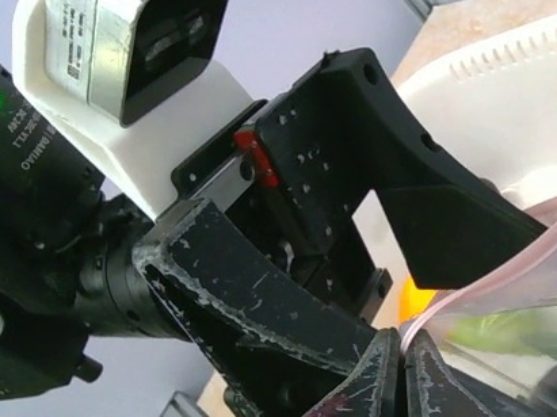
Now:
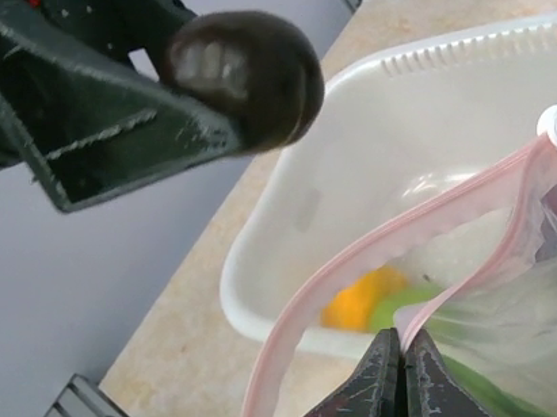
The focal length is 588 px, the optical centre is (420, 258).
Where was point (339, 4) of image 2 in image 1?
[410, 14]
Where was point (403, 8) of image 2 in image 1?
[473, 11]
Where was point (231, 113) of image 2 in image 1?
moved
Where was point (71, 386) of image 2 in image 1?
[173, 402]
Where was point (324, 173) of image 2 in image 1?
hidden
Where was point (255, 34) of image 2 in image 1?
moved
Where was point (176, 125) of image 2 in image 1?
hidden
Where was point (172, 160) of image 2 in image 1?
moved
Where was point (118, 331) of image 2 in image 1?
hidden
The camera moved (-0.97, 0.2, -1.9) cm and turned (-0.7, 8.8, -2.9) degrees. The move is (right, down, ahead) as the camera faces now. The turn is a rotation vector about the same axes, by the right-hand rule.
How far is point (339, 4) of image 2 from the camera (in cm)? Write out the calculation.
In image 1: (410, 14)
Lens distortion: small
Without the rotation = (410, 14) rotated by (0.7, -8.8, 2.9) degrees = (331, 0)
Shift in x = 331 - 339 = -8 px, too small to triangulate
Estimated depth: about 98.6 cm
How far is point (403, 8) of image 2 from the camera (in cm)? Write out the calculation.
In image 1: (473, 11)
Lens distortion: small
Without the rotation = (473, 11) rotated by (0.7, -8.8, 2.9) degrees = (395, 4)
Shift in x = 395 - 403 = -8 px, too small to triangulate
Estimated depth: about 87.2 cm
